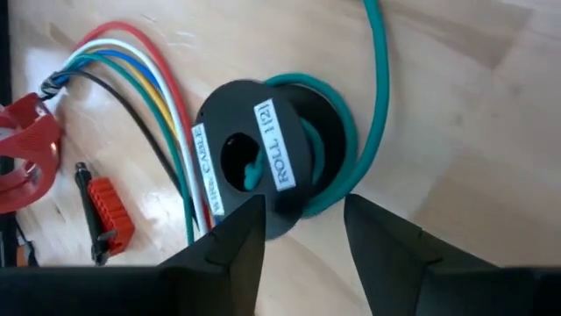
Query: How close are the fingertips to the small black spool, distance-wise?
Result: 0.025 m.
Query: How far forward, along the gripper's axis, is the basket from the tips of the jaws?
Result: I'd need a view that shows the basket, and this one doesn't.
